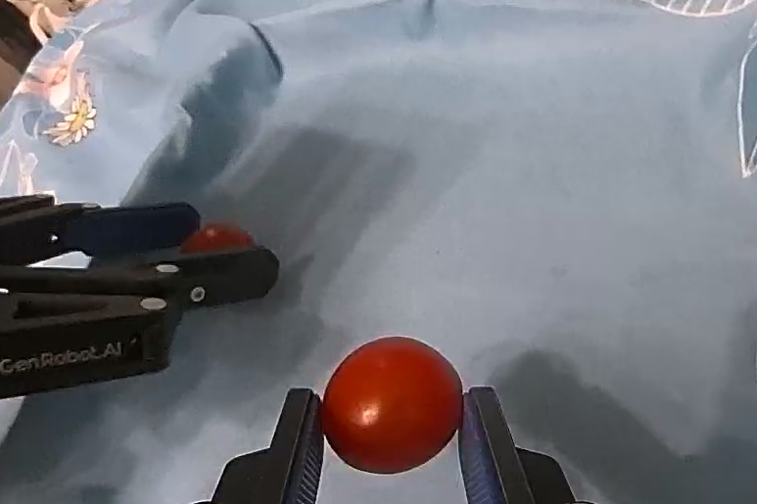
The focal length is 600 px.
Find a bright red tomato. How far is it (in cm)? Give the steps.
Location: (391, 402)
Edge pixels: (323, 405), (461, 405)
Apparent span = 461 - 323 = 138 px
True span: about 2.7 cm
Distance = focal length * true span / apparent span = 600 * 2.7 / 138 = 11.7 cm
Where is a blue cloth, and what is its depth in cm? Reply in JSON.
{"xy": [559, 58], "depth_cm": 23.9}
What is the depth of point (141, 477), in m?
0.19
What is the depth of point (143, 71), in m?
0.36
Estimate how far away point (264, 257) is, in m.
0.21
